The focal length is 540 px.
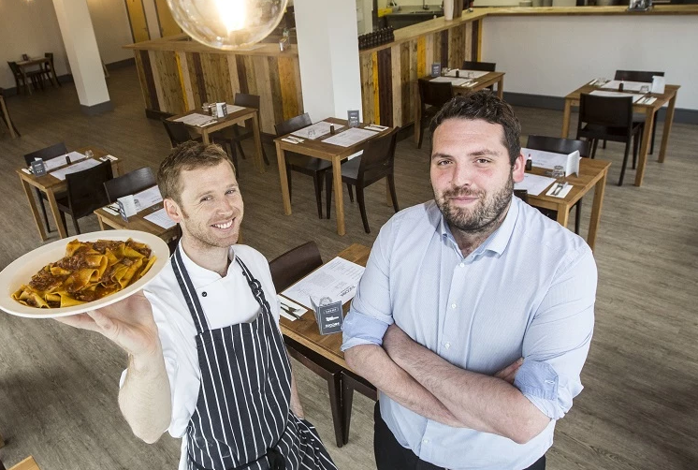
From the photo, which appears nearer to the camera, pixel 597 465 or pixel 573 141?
pixel 597 465

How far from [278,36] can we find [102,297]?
748 centimetres

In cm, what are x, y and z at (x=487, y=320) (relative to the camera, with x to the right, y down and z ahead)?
(37, 23, 154)

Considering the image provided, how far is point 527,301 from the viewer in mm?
1489

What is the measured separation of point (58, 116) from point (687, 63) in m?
10.4

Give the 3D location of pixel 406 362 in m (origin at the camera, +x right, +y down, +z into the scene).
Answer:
(0.16, 0.38, 1.63)

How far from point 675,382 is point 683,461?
59 cm

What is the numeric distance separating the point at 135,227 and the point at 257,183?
2.78m

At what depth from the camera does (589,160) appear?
4.18 m

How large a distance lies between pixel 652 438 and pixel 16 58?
1474cm

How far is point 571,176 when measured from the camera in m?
4.03

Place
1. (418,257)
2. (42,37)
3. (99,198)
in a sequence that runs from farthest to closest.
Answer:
(42,37) > (99,198) > (418,257)

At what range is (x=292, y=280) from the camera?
2933mm

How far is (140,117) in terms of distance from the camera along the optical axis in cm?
947

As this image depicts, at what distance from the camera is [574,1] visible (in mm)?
9438

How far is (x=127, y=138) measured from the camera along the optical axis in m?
8.29

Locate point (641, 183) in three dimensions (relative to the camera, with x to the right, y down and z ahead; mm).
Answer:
(2931, -528, 5793)

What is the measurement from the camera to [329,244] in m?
4.94

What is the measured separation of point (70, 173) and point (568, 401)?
15.0ft

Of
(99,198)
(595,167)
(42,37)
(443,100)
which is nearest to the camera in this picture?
(595,167)

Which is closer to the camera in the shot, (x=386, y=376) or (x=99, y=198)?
(x=386, y=376)

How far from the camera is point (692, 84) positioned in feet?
23.8

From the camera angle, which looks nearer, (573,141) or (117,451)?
(117,451)
